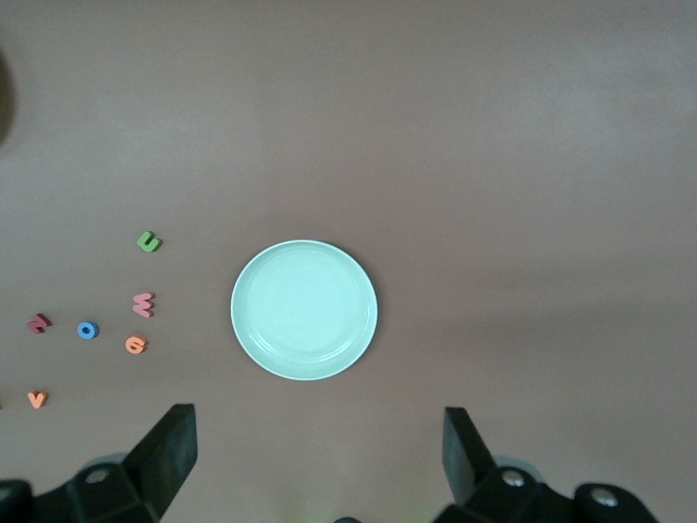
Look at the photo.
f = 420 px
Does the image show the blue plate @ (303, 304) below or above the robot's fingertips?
Above.

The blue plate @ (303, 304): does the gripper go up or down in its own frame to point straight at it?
Down.

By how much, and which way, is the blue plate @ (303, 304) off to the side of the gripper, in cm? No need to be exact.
Left: 5 cm.

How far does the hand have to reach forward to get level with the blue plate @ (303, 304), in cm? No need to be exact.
Around 43 cm.

